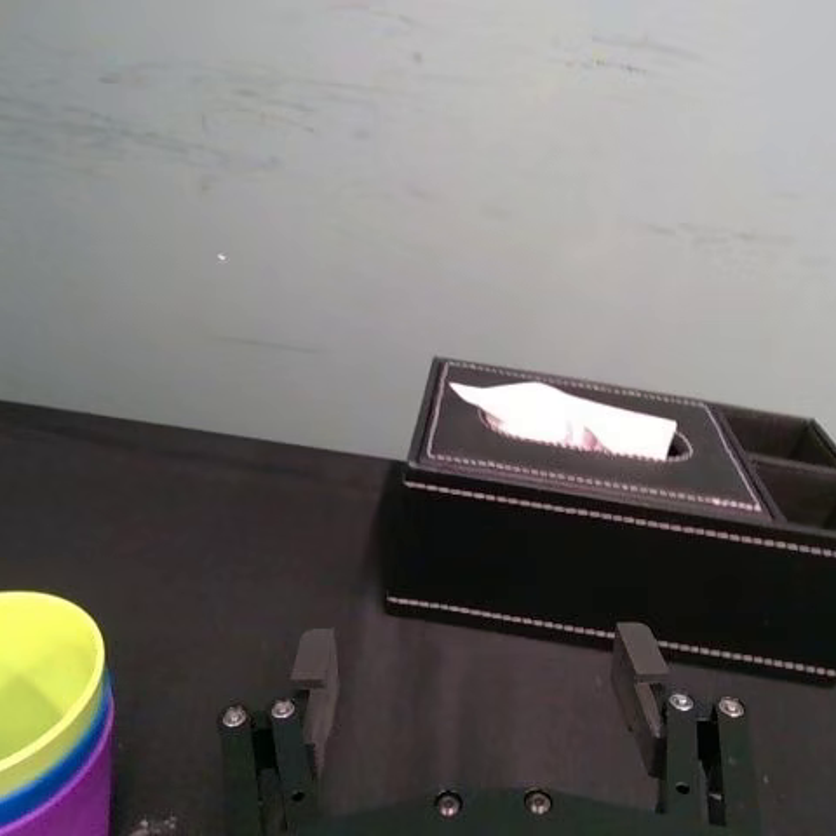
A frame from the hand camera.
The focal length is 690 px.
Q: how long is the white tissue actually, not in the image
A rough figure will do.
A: That's around 4 inches.
